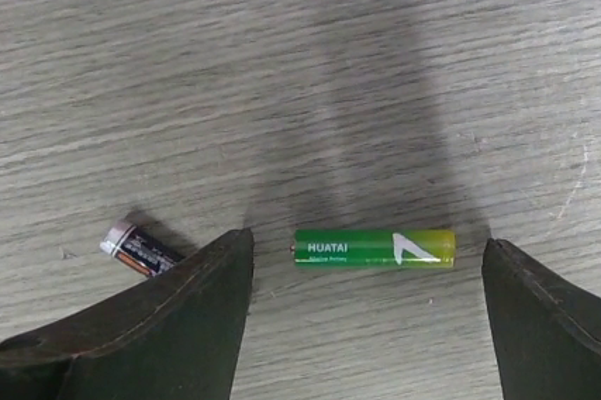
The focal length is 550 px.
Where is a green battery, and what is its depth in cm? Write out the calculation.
Position in the image: (417, 248)
Endpoints: (293, 249), (455, 249)
Size in the image = 455 - 293 = 162 px
Actual size ≈ 4.3 cm
Depth = focal length * actual size / size in the image = 550 * 4.3 / 162 = 14.6 cm
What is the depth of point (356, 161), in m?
0.147
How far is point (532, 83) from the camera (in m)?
0.142
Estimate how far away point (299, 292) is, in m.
0.157
